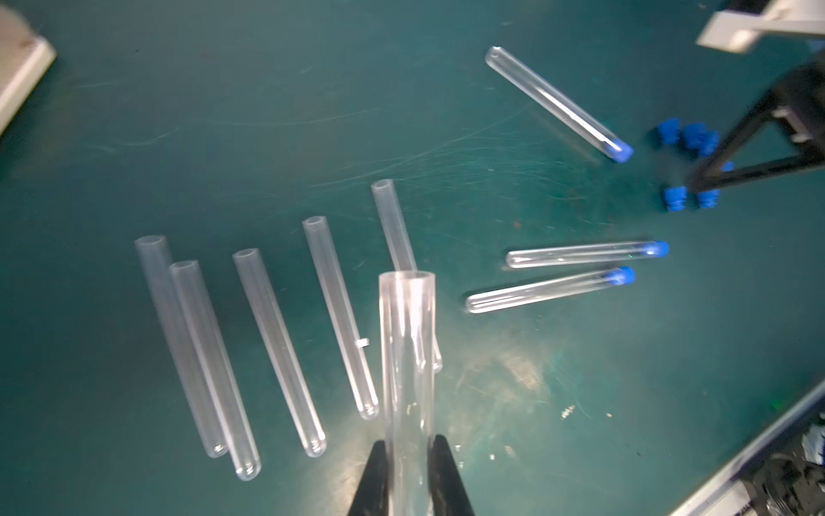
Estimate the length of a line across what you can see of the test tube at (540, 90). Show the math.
Physical size ~ 16.3 cm
Edges: (488, 50), (628, 158)
Size in pixels = sqrt((628 - 488)**2 + (158 - 50)**2) = 177 px
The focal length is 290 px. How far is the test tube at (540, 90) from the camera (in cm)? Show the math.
Distance from the camera = focal length * physical size / size in pixels = 290 * 16.3 / 177 = 26.7 cm
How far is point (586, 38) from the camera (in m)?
0.287
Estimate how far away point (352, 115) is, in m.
0.238
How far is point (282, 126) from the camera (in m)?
0.227
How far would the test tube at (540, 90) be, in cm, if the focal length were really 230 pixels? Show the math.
Distance from the camera = focal length * physical size / size in pixels = 230 * 16.3 / 177 = 21.2 cm
